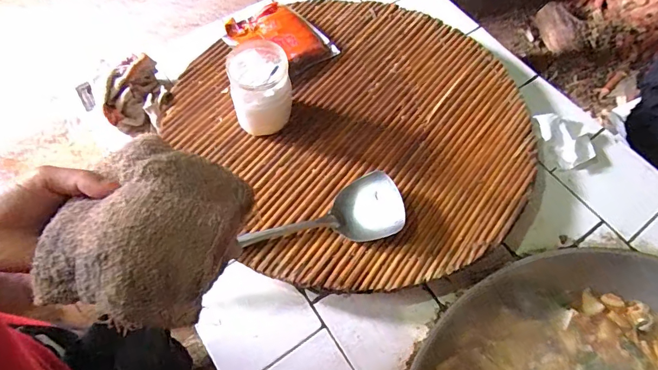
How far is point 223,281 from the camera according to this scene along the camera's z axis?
1.944ft

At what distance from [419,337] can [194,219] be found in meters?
0.390

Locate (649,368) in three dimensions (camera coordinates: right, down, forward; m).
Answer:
(0.459, 0.263, 0.594)

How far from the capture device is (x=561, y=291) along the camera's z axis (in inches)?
24.57

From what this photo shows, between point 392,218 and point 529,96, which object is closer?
point 392,218

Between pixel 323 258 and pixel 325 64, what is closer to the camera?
pixel 323 258

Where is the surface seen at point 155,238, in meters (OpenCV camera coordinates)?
(-0.123, 0.038, 0.295)

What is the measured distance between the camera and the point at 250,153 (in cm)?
62.7

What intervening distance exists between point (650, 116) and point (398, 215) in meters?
0.969

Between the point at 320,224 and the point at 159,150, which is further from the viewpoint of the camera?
the point at 320,224

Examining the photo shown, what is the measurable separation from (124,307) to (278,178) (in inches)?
13.38

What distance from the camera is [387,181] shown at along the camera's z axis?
1.878 feet

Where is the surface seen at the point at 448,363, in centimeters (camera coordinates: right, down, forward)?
(16.9, 25.2, 58.5)

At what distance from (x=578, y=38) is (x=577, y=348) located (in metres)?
1.651

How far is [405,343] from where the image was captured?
568mm

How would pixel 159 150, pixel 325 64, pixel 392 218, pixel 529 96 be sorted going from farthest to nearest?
pixel 529 96 > pixel 325 64 > pixel 392 218 > pixel 159 150

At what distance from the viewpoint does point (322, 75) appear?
0.683m

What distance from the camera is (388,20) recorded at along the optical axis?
761 mm

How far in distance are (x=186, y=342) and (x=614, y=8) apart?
2.267m

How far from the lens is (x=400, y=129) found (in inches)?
25.77

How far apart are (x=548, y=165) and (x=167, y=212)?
0.615m

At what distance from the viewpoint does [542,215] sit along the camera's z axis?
0.652 metres

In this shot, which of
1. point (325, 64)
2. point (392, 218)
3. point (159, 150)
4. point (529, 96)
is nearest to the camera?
point (159, 150)
